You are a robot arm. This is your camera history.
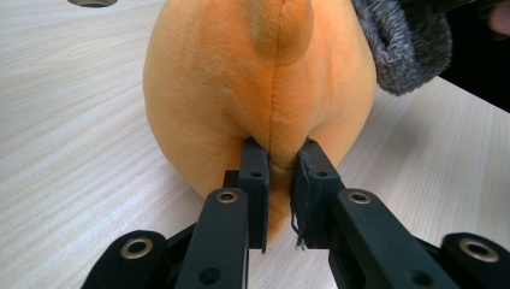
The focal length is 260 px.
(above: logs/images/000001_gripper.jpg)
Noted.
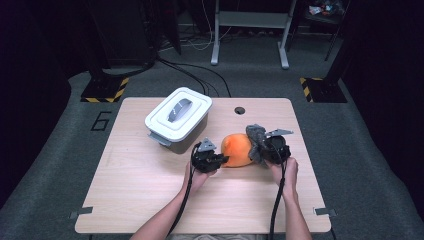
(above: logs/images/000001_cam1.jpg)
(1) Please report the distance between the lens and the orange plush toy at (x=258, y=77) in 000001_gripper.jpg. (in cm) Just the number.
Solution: 7.6
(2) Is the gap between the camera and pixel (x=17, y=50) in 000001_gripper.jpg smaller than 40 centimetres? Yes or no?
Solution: yes
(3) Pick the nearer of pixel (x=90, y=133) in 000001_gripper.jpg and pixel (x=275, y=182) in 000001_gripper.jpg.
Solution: pixel (x=275, y=182) in 000001_gripper.jpg
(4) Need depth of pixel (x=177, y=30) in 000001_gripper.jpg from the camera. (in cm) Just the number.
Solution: 8.2
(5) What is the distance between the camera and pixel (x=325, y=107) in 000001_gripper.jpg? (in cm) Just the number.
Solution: 9.2
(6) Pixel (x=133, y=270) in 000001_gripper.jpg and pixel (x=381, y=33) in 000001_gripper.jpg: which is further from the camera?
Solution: pixel (x=381, y=33) in 000001_gripper.jpg
